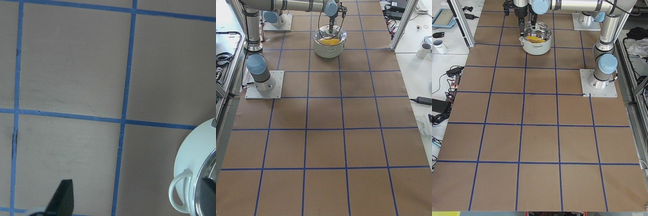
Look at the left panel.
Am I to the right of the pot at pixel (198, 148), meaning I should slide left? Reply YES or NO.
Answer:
NO
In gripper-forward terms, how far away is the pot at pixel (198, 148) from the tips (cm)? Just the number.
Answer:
21.6
